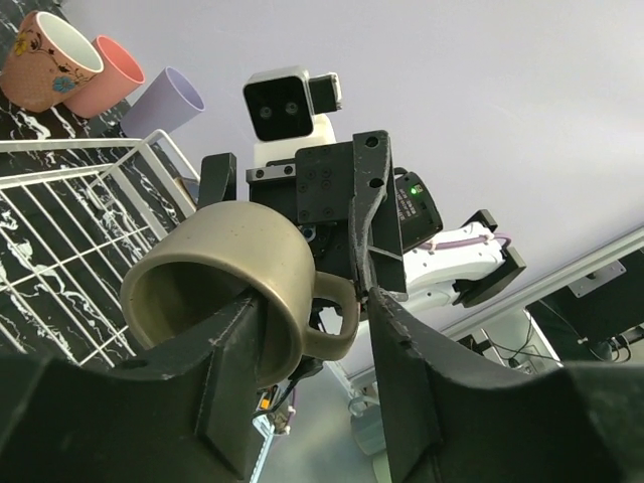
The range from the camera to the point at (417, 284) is 438 millimeters.
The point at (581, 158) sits 731 millimeters from the camera.
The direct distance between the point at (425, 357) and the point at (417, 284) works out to 367 millimeters.
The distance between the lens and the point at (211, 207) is 154 millimeters.
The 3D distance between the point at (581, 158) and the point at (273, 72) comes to 703 millimeters.
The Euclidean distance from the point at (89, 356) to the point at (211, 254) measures 347 millimeters.
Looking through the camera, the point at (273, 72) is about 260 millimeters away.
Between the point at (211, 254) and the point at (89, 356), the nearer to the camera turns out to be the point at (211, 254).
